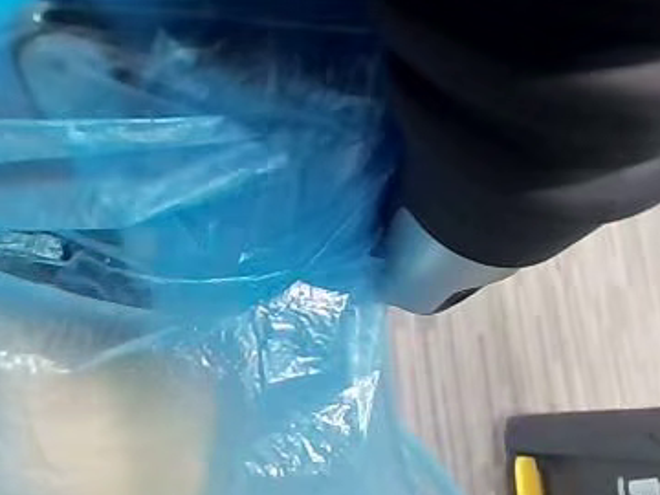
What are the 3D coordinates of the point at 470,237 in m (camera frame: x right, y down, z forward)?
(0.022, -0.002, 0.087)

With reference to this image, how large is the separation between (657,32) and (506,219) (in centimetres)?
3.3

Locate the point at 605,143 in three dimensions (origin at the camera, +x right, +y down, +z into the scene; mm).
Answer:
(33, -13, 66)

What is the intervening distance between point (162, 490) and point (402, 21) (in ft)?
0.383

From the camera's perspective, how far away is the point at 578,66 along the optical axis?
2.37 inches

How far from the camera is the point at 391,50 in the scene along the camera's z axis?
7.5cm

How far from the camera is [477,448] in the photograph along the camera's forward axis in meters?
1.124

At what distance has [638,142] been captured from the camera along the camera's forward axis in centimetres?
6.5

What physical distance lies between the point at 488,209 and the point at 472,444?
1.134 metres

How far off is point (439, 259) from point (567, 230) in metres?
0.021

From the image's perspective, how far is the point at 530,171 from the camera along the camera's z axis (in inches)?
2.89

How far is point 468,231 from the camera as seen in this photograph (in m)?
0.086

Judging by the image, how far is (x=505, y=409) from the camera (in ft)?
4.015

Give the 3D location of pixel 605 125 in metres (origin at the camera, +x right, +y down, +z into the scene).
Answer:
(0.032, -0.014, 0.063)

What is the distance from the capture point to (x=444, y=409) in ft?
3.505

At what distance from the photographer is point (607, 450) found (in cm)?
106.3
